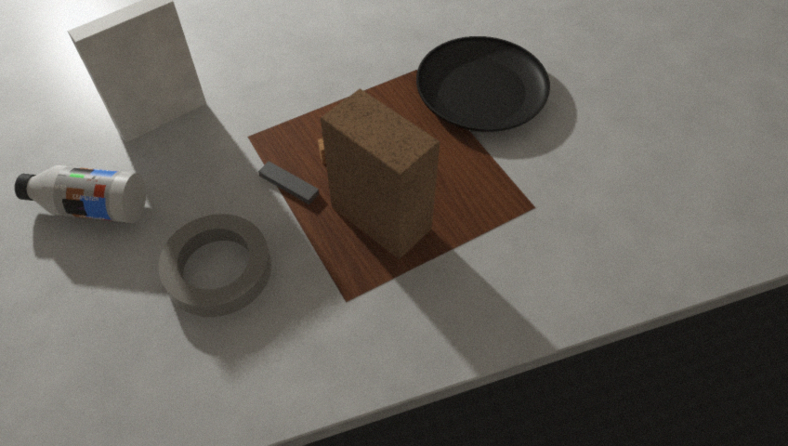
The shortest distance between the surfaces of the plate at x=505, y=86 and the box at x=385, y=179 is 12.6 cm.
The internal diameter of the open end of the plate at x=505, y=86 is 16.9 cm.
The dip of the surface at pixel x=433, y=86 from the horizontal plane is 15°.
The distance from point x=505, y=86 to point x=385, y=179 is 32.5 cm.
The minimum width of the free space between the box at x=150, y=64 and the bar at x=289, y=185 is 14.2 cm.
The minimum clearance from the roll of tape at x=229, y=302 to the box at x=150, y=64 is 17.5 cm.
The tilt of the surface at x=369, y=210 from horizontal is 90°.
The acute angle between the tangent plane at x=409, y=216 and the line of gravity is 0°.
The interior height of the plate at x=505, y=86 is 1.7 cm.
